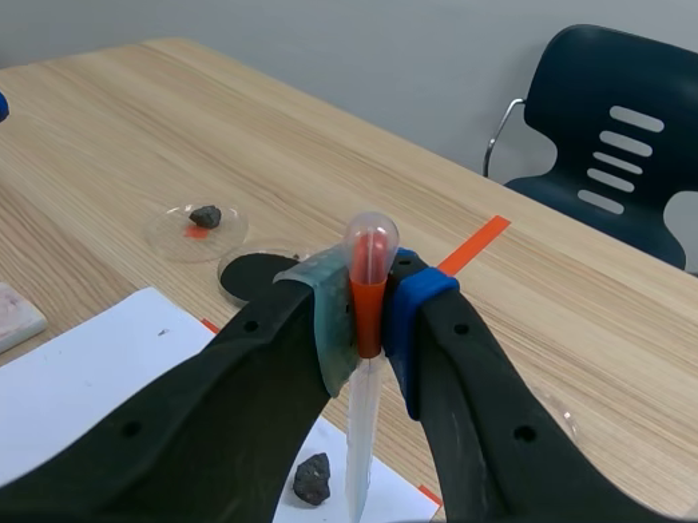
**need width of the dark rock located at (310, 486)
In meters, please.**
0.021 meters.

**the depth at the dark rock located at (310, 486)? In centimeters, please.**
32.0 centimeters.

